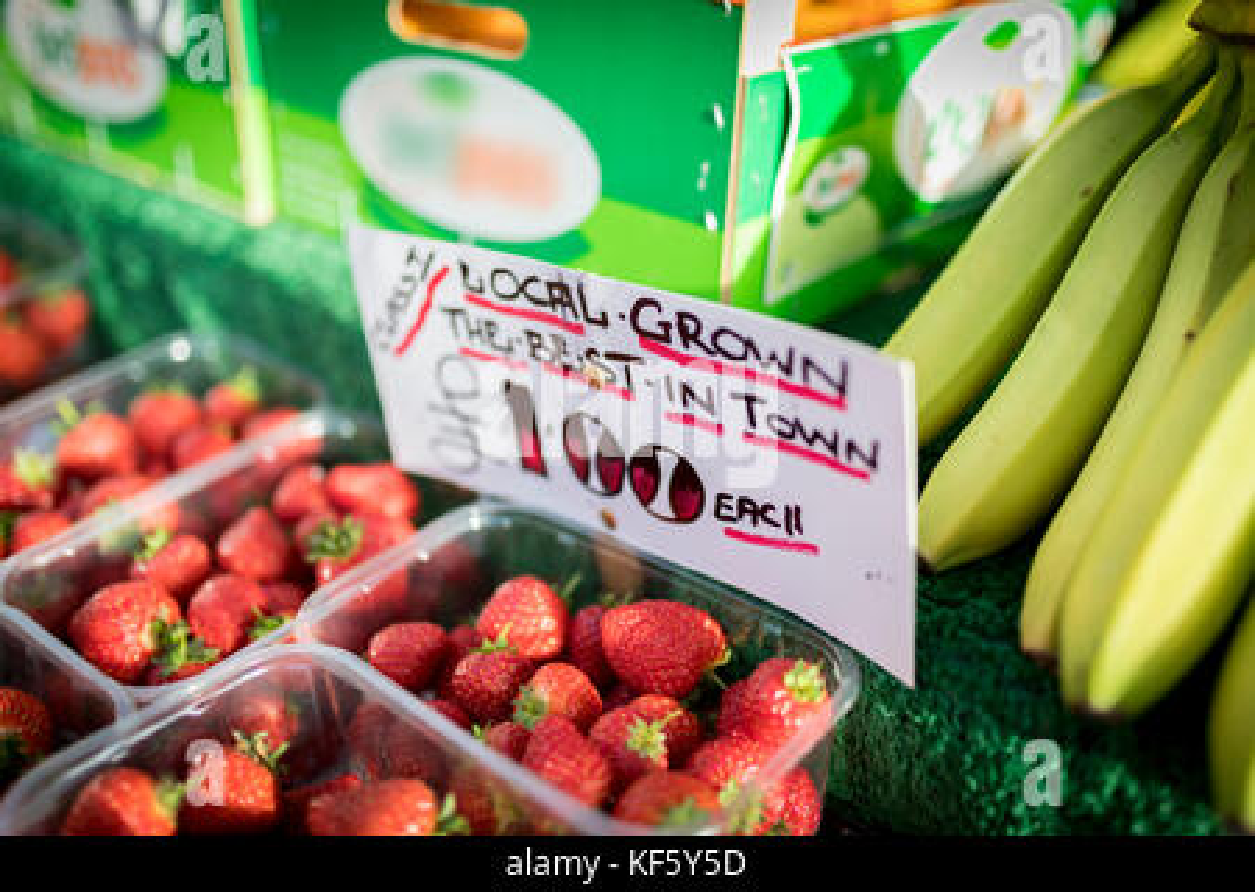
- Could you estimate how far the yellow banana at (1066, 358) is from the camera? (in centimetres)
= 42.1
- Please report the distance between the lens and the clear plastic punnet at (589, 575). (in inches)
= 20.3
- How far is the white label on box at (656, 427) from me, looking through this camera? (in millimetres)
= 459
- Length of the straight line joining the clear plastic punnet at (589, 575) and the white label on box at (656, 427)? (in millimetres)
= 75
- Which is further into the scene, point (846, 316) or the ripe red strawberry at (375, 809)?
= point (846, 316)
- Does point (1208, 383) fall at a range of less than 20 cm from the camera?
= No
